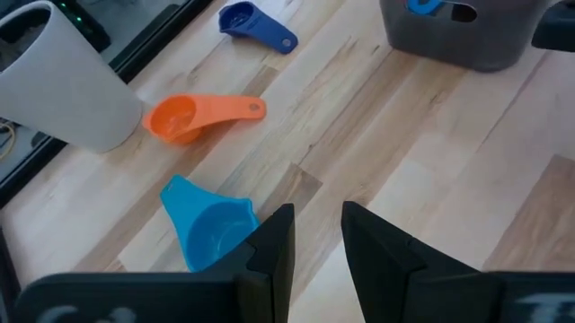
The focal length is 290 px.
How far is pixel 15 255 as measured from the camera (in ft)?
1.155

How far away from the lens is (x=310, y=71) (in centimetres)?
32.9

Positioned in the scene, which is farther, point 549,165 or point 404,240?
point 549,165

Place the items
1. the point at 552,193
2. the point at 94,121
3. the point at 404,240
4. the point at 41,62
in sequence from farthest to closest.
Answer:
the point at 94,121 → the point at 41,62 → the point at 552,193 → the point at 404,240

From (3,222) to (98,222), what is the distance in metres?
0.175

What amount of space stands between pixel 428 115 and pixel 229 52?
10.58 inches

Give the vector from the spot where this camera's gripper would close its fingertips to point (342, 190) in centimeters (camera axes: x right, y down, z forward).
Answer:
(3.5, 0.4, 14.3)

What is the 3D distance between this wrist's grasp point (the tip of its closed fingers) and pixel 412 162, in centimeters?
16.4

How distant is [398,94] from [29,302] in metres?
0.291

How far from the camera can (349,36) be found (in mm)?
335

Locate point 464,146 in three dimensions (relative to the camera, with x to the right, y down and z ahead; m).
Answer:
(0.142, -0.014, 0.235)

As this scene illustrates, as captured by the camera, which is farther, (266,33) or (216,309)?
(266,33)

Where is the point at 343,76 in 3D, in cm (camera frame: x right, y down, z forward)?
(5.7, -9.4, 31.0)

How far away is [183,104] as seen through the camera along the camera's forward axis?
339mm

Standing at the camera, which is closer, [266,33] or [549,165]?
[549,165]

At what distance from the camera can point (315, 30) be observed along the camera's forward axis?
0.357 meters

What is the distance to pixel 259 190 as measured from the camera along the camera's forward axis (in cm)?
28.0

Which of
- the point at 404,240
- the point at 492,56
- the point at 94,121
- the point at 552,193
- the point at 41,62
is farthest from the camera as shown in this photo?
the point at 94,121

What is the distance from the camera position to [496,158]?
0.732 ft

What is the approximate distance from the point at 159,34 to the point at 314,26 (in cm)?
24.8

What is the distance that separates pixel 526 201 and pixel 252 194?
0.714ft

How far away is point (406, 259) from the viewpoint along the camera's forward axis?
0.063 metres

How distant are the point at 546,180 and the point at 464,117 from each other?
74mm

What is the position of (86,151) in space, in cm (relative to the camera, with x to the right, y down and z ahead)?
(-28.2, -1.8, 39.9)

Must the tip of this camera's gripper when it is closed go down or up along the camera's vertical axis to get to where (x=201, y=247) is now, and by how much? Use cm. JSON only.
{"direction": "down", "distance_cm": 5.3}

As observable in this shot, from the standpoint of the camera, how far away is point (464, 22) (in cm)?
22.3

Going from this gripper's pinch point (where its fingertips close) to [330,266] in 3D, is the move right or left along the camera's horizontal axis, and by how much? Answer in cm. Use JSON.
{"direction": "right", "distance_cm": 2.1}
